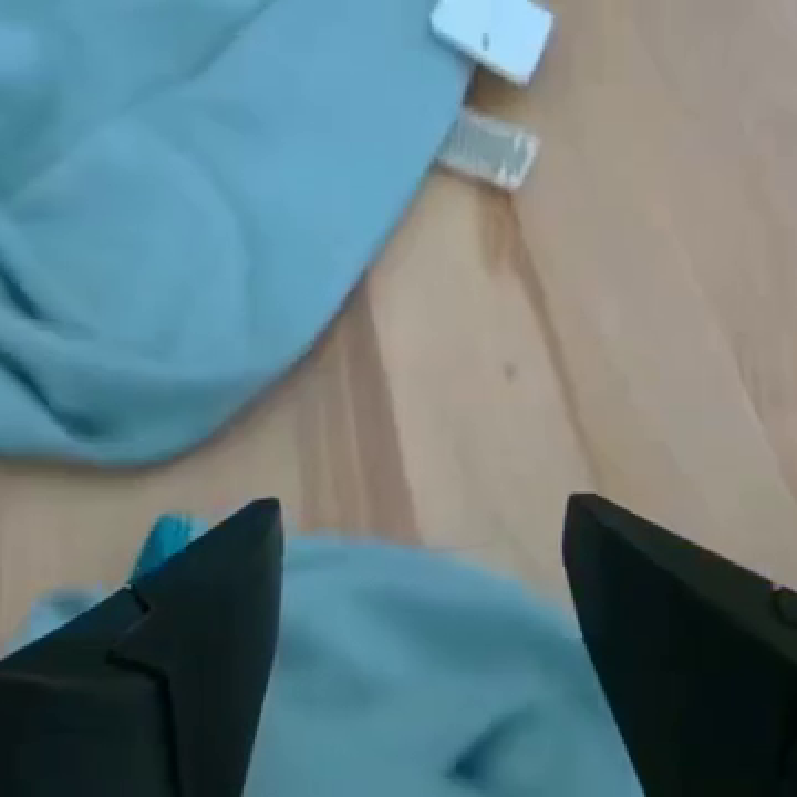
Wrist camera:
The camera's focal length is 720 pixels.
end effector centering move for the small bunched light blue towel located at (373, 665): Left 7mm; down 40mm.
the large light blue towel located at (129, 200) lateral offset from the jaws: Left 67mm.
forward reach from the gripper tips to the small bunched light blue towel located at (373, 665): 15mm.
the large light blue towel located at (129, 200) observed depth: 181mm.
